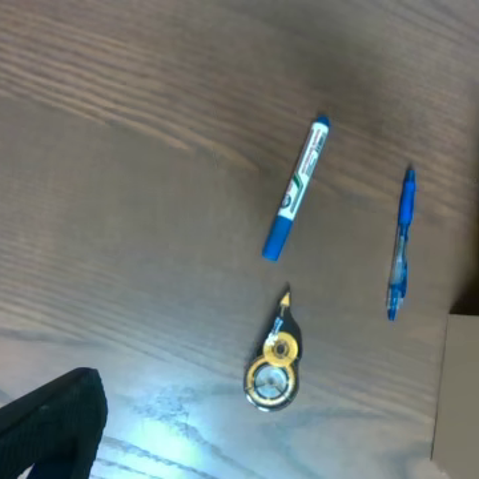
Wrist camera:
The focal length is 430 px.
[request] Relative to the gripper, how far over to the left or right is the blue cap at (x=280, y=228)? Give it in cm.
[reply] left by 1.7 cm
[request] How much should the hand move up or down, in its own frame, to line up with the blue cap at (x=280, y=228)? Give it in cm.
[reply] down by 8.5 cm
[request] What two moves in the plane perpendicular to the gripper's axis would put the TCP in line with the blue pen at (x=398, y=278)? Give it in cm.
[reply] right by 9.0 cm, then down by 13.4 cm
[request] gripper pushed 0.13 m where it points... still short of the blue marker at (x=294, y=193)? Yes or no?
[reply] yes
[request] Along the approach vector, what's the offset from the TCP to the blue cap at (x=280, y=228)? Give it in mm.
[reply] 274 mm
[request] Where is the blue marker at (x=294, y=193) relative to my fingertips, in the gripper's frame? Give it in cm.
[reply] left by 0.5 cm, then down by 5.9 cm, then forward by 29.1 cm
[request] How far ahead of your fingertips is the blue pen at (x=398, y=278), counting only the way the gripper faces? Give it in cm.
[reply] 27.0 cm
